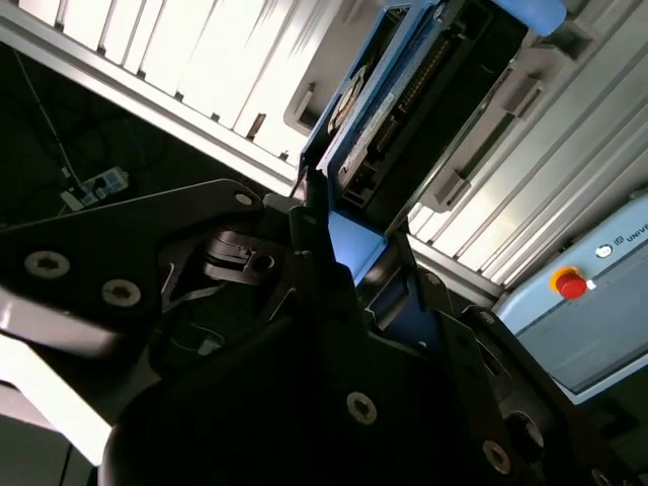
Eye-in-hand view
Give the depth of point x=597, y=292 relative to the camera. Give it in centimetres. From where the picture was taken, point x=597, y=292 is about 47 centimetres away.
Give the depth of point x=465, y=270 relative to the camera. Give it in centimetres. From where the picture was taken, point x=465, y=270 is about 50 centimetres away.
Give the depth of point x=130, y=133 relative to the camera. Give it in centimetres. From where the picture was taken, point x=130, y=133 is about 122 centimetres away.
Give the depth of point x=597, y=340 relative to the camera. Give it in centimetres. From where the picture was taken, point x=597, y=340 is about 51 centimetres away.
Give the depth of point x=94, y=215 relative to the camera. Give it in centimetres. From where the picture was taken, point x=94, y=215 is about 8 centimetres away.
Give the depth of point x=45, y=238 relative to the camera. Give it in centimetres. From where the picture was taken, point x=45, y=238 is about 7 centimetres away.
